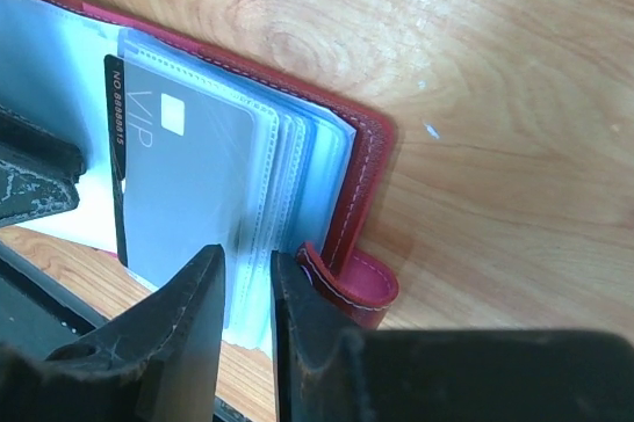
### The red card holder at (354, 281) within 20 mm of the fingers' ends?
No

